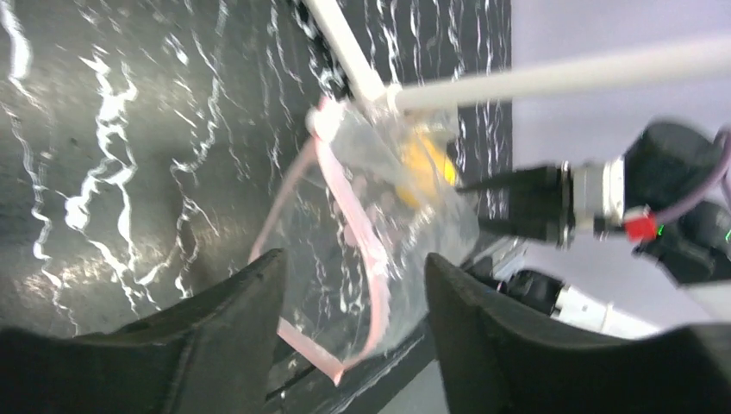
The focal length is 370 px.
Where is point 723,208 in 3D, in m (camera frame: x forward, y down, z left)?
(0.366, -0.002, -0.363)

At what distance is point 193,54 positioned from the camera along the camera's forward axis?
28.1 centimetres

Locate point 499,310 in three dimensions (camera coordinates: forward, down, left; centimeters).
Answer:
(8.4, 2.3, -3.2)

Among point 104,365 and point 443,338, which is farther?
point 443,338

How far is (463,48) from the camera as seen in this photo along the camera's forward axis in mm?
588

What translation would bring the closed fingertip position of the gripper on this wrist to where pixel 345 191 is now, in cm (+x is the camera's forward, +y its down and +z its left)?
(7.1, -2.9, 0.6)

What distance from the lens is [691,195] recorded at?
32.2 cm

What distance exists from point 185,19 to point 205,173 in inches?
4.52

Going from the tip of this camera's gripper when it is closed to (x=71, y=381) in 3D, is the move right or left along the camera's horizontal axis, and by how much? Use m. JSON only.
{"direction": "left", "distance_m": 0.031}

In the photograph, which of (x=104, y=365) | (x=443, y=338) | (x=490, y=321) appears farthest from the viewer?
(x=443, y=338)

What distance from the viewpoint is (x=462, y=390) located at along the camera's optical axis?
0.294 feet

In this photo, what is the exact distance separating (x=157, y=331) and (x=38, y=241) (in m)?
0.22

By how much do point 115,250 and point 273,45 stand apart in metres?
0.21

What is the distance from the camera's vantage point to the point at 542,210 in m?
0.35

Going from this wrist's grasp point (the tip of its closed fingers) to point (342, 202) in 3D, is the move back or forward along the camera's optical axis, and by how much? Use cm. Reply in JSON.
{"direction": "forward", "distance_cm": 6.9}

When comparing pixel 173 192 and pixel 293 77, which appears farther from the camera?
pixel 293 77

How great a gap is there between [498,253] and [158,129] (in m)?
0.68

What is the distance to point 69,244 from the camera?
0.23m

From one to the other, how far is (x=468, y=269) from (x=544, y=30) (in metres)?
0.50

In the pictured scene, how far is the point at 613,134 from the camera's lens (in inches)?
27.57

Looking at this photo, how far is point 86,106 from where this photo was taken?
23.4 cm

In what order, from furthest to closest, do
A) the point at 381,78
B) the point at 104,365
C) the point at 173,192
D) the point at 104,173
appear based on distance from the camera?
the point at 381,78 → the point at 173,192 → the point at 104,173 → the point at 104,365

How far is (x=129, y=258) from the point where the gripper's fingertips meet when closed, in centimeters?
19.4

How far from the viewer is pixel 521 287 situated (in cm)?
57.1

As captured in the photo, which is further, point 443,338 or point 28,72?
point 28,72

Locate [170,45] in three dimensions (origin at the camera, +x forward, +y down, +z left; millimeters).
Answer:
(268, -120, 137)

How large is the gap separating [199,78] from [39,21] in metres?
0.10
